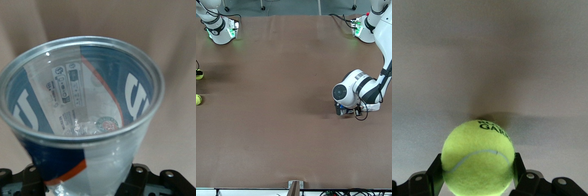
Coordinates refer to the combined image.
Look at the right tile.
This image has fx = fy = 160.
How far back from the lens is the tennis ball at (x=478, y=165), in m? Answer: It's roughly 0.116 meters from the lens.
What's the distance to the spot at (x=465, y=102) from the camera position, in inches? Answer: Approximately 6.1 inches.
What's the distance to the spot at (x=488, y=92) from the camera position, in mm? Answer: Maybe 144 millimeters.
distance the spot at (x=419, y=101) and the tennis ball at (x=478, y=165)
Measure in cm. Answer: roughly 8.9 centimeters
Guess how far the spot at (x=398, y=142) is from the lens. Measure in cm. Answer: About 20.2 centimeters.
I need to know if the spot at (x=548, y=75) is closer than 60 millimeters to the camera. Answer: Nope
